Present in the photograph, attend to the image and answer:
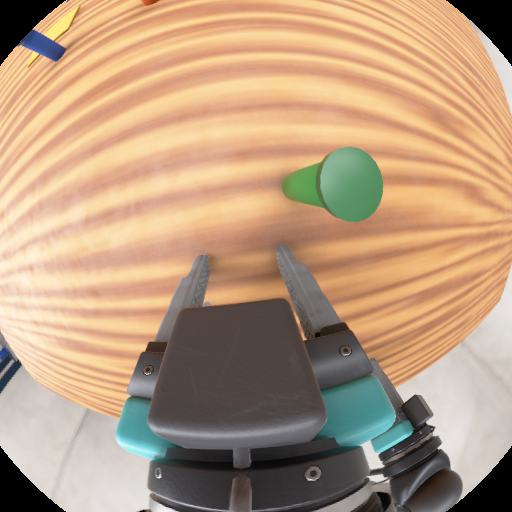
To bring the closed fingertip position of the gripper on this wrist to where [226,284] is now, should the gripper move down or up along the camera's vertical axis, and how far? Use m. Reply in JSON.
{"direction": "down", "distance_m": 0.024}

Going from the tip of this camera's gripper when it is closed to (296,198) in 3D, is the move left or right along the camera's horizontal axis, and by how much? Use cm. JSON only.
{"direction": "right", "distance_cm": 3.9}

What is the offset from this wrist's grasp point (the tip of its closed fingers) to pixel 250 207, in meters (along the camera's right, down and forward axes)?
(0.007, -0.042, -0.013)

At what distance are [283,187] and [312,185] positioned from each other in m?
0.07

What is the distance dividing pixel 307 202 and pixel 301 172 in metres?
0.02

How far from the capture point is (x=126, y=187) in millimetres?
139

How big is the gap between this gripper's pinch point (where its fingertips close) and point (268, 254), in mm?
23

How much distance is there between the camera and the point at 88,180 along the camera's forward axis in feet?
0.43

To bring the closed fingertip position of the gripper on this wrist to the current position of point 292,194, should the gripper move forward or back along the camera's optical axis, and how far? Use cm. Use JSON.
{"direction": "back", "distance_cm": 4.3}

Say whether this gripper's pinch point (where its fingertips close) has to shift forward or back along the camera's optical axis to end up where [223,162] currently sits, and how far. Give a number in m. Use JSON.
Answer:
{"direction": "back", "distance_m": 0.027}

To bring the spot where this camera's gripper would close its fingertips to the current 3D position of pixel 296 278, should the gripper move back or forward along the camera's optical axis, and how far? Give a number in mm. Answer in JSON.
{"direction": "back", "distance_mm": 53}

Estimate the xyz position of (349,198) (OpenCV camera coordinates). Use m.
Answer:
(0.037, -0.023, 0.067)

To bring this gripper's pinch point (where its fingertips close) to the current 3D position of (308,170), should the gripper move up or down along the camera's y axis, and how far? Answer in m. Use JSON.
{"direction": "up", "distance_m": 0.047}

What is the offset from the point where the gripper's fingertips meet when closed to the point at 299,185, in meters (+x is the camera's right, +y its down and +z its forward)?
(0.037, -0.043, -0.065)

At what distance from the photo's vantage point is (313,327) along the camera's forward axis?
78mm

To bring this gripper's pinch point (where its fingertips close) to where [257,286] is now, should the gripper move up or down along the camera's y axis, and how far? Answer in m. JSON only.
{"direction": "down", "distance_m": 0.026}

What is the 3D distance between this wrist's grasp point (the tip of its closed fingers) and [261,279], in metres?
0.03

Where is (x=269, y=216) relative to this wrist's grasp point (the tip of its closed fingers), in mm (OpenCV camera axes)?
(23, -35, -10)

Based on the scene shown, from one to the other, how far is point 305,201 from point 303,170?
0.02 m

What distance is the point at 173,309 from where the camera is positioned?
0.10 metres
